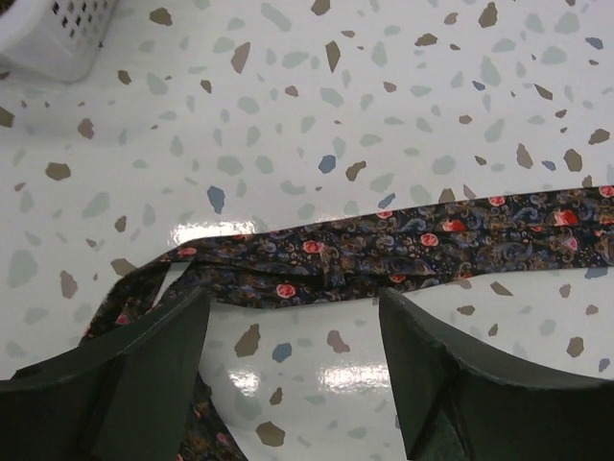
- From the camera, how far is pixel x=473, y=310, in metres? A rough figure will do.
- Seen from the camera, pixel x=473, y=310 lies at a depth of 0.28 m.
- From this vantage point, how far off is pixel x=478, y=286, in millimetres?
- The camera sees pixel x=478, y=286 at a depth of 282 mm.
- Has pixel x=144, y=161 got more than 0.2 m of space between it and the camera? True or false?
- true
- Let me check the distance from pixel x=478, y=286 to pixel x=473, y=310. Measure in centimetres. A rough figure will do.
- Going straight from pixel x=478, y=286 to pixel x=473, y=310 covers 2 cm.
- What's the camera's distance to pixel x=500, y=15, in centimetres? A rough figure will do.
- The estimated depth of pixel x=500, y=15 from the camera is 31 cm.
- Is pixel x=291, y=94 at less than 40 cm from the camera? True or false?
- true
